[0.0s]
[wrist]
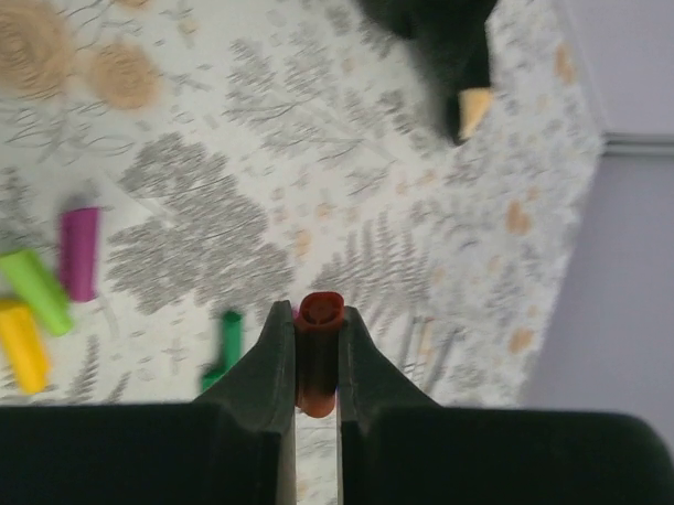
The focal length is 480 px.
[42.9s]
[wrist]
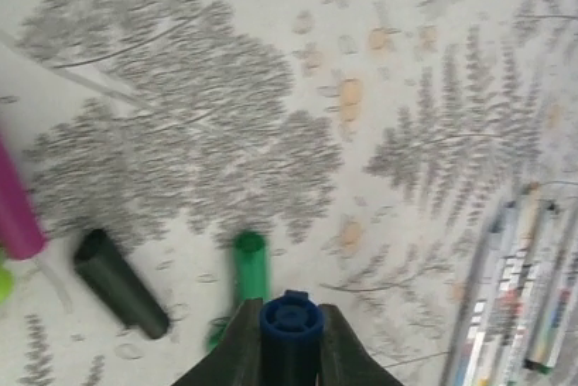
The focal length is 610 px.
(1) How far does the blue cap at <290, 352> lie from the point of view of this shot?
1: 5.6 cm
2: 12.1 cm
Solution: 2
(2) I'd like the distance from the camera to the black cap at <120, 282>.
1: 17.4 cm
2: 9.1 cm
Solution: 1
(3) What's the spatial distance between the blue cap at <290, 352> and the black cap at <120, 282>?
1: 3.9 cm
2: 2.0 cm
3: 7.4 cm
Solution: 3
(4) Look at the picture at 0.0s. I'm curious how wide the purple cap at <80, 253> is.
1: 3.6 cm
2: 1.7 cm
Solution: 2
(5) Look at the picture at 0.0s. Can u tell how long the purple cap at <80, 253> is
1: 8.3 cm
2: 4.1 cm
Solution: 2
